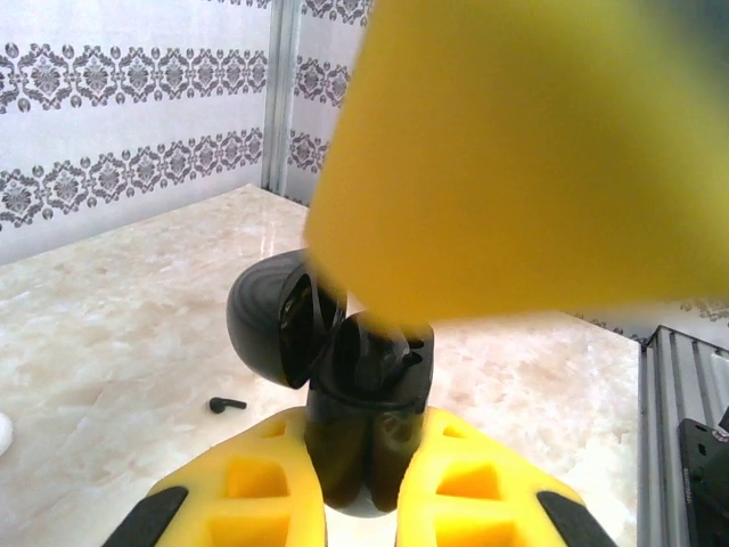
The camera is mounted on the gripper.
the table located at column 103, row 329 distance to camera: 466 millimeters
the black case located at column 365, row 400-the black earbud located at column 228, row 402 closer to camera: the black case
est. distance the table located at column 103, row 329 to the point at column 480, row 488: 489 millimeters
